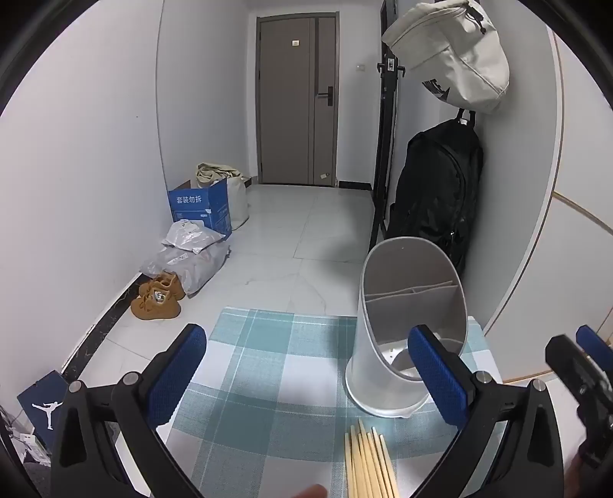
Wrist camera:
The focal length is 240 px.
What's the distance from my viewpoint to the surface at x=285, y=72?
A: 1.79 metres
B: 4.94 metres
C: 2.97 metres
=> A
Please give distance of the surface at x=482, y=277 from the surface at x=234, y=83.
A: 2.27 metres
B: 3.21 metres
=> A
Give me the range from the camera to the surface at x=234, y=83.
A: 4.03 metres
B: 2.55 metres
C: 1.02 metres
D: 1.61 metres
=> D
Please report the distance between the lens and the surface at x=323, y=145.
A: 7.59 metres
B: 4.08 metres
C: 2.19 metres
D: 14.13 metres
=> C
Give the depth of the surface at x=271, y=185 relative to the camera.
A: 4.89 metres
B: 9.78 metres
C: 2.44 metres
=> C
